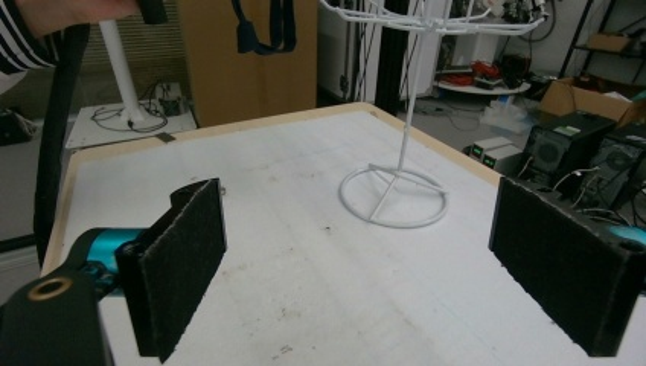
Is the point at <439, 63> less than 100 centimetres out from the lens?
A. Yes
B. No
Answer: B.
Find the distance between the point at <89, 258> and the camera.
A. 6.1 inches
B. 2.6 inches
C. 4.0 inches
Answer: B.
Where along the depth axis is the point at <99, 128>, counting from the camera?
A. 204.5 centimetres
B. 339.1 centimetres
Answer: A.
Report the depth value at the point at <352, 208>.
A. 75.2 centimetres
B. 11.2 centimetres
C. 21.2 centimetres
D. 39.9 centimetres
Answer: D.
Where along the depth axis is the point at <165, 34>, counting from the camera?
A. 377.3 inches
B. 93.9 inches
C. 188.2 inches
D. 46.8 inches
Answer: B.
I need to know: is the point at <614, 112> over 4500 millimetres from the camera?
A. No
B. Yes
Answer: A.
